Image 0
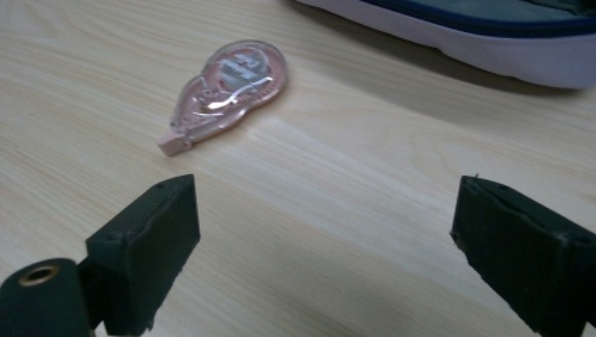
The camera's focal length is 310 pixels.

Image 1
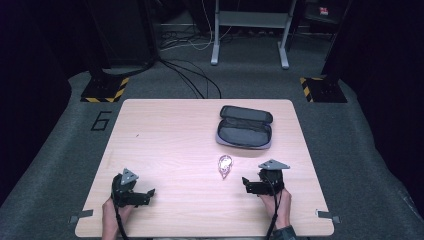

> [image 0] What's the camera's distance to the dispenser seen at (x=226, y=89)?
around 18.5cm
